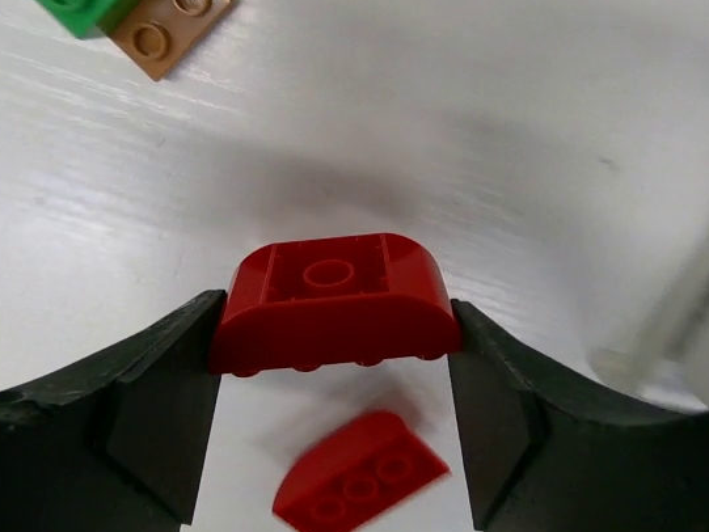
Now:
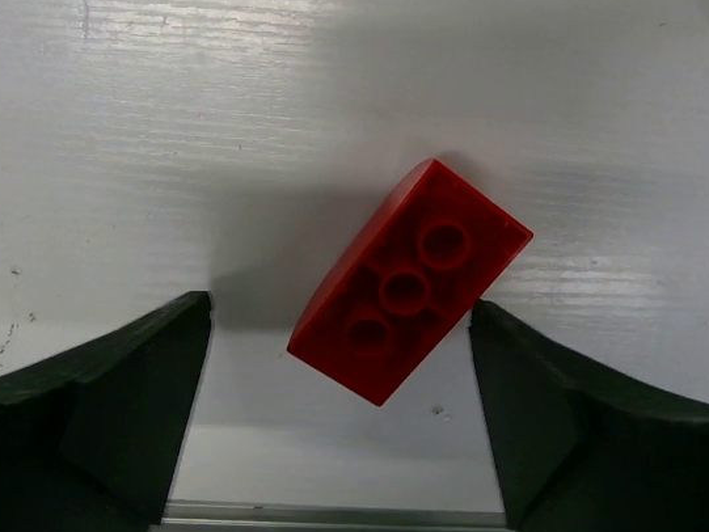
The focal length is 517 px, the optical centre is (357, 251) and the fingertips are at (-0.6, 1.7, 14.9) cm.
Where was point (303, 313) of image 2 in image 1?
[285, 482]
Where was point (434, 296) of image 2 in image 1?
[379, 491]
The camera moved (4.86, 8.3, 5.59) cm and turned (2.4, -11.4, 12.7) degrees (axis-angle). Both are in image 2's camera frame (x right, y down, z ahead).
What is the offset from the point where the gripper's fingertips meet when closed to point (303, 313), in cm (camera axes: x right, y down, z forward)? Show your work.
In image 1: (285, 482)
Lens distortion: small
Corrected for the turn = (285, 482) rotated by (-2.4, 11.4, -12.7) degrees = (443, 508)
Shift in y = 508 - 313 = 195 px
Pixels from centre = 508 - 251 = 257 px
Depth = (focal length × move down - pixels from centre × move ahead) / shift = (517 × 8.3 - 257 × 5.59) / 195 = (4291.1 - 1436.63) / 195 = 2854.47 / 195 = 14.6 cm
Right of the camera = (x - centre x) × depth / focal length = (303 - 357) × 14.6 / 517 = -1.5 cm
Down from the camera = (y - centre y) × depth / focal length = (313 - 251) × 14.6 / 517 = 1.8 cm
From the fingertips = (right, down, depth) - fingertips = (-1.5, 1.8, 14.6) - (-0.6, 1.7, 14.9) = (-0.9, 0.1, -0.3) cm
Would the fingertips close on that exact spot? yes
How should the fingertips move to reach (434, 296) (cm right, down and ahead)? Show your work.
In image 1: (379, 491)
Lens distortion: small
Corrected for the turn = (379, 491) rotated by (-2.4, 11.4, -12.7) degrees = (544, 505)
Shift in y = 505 - 296 = 209 px
Pixels from centre = 505 - 251 = 254 px
Depth = (focal length × move down - pixels from centre × move ahead) / shift = (517 × 8.3 - 254 × 5.59) / 209 = (4291.1 - 1419.86) / 209 = 2871.24 / 209 = 13.7 cm
Right of the camera = (x - centre x) × depth / focal length = (434 - 357) × 13.7 / 517 = 2.0 cm
Down from the camera = (y - centre y) × depth / focal length = (296 - 251) × 13.7 / 517 = 1.2 cm
From the fingertips = (right, down, depth) - fingertips = (2.0, 1.2, 13.7) - (-0.6, 1.7, 14.9) = (2.6, -0.5, -1.2) cm
Would the fingertips close on that exact spot? maybe
